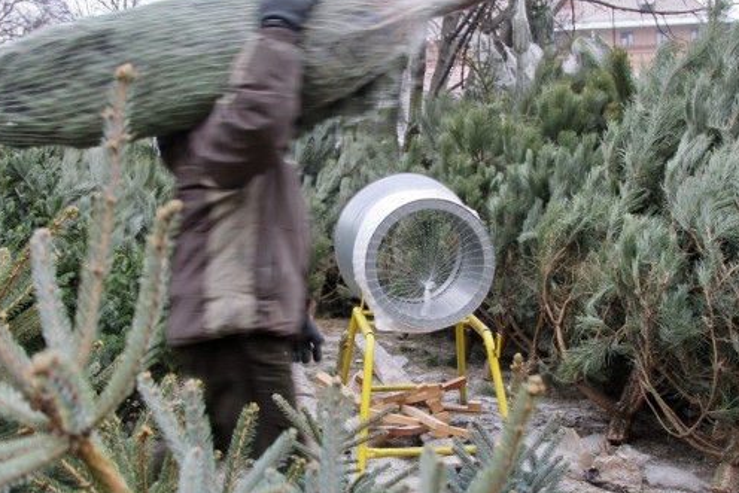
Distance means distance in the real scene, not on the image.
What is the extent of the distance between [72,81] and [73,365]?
1675mm

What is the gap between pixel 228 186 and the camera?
8.27 ft

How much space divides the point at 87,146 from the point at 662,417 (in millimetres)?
4098

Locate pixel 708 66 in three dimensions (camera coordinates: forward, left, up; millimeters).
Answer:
(6096, -2176, 1157)

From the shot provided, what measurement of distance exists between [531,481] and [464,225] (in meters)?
2.87

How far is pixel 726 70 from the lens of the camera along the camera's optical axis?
19.3ft

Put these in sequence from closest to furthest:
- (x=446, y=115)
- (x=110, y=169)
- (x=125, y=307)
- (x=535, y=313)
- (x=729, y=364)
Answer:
1. (x=110, y=169)
2. (x=125, y=307)
3. (x=729, y=364)
4. (x=535, y=313)
5. (x=446, y=115)

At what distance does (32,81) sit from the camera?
2.46 meters

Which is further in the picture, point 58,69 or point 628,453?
point 628,453

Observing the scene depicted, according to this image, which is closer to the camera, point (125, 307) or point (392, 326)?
point (125, 307)

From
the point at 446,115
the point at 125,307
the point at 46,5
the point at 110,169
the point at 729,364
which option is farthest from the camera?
the point at 46,5

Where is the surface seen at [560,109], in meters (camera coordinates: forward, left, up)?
(7.17, -1.45, 1.04)

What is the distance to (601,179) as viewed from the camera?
5895 mm

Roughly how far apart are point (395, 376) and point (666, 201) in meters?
2.37

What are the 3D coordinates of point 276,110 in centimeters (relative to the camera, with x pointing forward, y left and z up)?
(238, 23, 34)

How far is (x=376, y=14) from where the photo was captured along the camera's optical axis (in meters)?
2.61

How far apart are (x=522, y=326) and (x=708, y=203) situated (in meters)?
2.22

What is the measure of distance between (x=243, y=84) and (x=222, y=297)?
585 millimetres

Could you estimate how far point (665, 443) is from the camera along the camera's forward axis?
5.51 meters

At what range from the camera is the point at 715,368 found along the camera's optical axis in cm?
462

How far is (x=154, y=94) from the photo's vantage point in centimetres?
244

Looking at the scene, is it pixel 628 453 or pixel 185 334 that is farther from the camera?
pixel 628 453

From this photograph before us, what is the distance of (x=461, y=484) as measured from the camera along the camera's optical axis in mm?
2334
